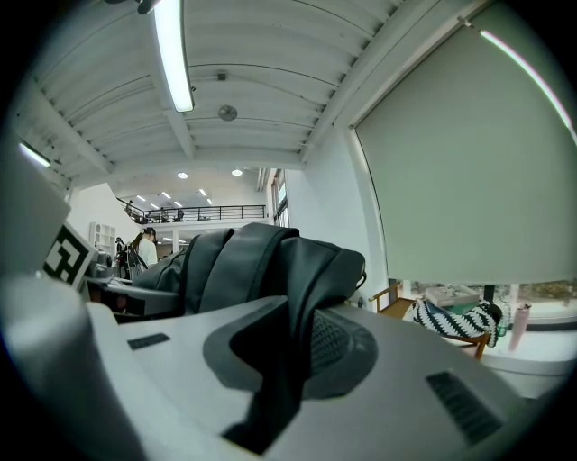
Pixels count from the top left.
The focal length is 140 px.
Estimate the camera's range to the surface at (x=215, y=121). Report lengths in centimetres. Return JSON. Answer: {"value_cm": 137}
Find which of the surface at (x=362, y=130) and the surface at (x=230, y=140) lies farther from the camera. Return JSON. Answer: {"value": "surface at (x=230, y=140)"}
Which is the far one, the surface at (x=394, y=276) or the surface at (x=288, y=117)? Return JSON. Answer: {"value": "surface at (x=288, y=117)"}
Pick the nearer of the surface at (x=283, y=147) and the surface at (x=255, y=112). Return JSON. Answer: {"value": "surface at (x=255, y=112)"}
